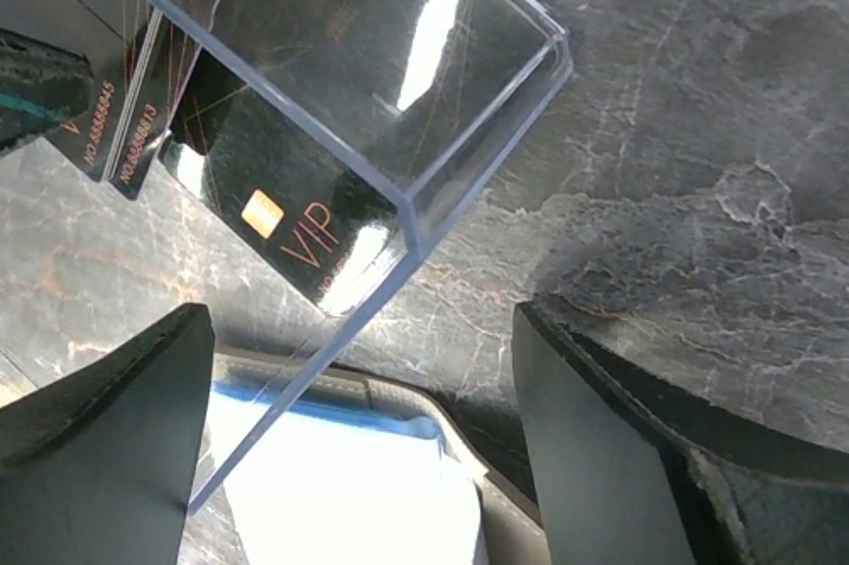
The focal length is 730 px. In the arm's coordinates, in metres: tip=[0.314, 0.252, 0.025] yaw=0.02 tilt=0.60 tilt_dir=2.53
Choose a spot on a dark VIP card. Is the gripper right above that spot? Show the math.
Dark VIP card: at (269, 180)
Spot straight below the gripper: (394, 281)
Offset right in the picture ~ -0.029 m
Offset up in the picture ~ 0.019 m
Picture right, in the arm's axes = (cos(yaw), sin(yaw)) = (cos(0.02), sin(0.02)) = (1.000, 0.020)
Picture up, in the arm's axes = (-sin(yaw), cos(yaw)) = (-0.020, 1.000)
Move = offset right * picture right + offset up * picture up = -0.029 * (1.000, 0.020) + 0.019 * (-0.020, 1.000) = (-0.029, 0.018) m
New position = tip + move = (0.314, 0.252) + (-0.029, 0.018) = (0.285, 0.270) m
Length of the move = sqrt((-0.029)**2 + 0.018**2) = 0.034 m
Lined up (within 0.02 m)? 0.034 >= 0.02, so no
